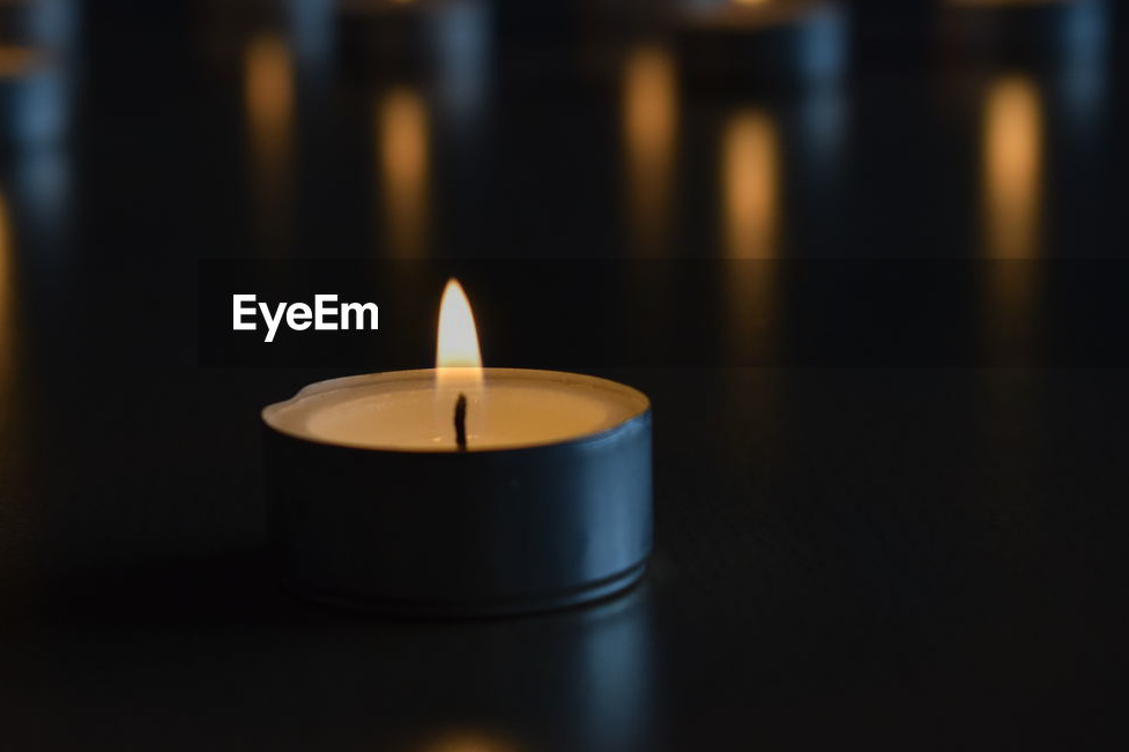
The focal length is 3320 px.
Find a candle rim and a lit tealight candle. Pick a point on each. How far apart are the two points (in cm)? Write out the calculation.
Candle rim: pixel (488, 377), depth ≈ 36.2 cm
Lit tealight candle: pixel (461, 484), depth ≈ 33.2 cm
Gap in the image plane ≈ 1.1 cm
Depth gap = 36.2 - 33.2 = 3.0 cm
Distance = √(gap in the image plane² + depth gap²) = √(1.1² + 3.0²) = 3.2 cm
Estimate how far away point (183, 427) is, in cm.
39.9
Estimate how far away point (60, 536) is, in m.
0.361
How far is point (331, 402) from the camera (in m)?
0.354
